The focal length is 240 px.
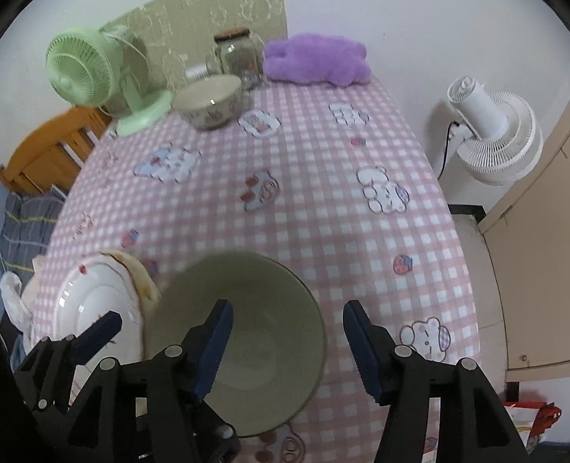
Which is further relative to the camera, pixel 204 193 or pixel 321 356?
pixel 204 193

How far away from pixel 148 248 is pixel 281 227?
0.580ft

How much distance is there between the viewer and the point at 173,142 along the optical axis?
1.243 feet

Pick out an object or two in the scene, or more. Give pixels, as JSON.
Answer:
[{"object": "green fan", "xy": [86, 74]}, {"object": "patterned bowl", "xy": [209, 101]}]

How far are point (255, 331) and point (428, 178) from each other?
1.003 ft

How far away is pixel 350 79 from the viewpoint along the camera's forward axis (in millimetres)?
406

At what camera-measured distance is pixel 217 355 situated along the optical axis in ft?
0.277

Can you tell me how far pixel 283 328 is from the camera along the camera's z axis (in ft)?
0.478

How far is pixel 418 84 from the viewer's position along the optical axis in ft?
1.607

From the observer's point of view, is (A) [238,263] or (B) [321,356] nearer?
(B) [321,356]

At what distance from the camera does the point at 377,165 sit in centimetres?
30.9

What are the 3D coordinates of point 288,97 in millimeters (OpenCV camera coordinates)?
(6, -266, 414)

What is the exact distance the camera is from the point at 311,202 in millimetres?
284

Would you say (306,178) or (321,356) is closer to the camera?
(321,356)

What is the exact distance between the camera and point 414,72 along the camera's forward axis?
18.00 inches

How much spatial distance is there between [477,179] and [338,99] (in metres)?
0.425

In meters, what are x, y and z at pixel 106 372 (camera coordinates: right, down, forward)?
(-0.063, 0.048, 0.053)

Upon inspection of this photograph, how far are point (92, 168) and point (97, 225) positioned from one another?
196mm
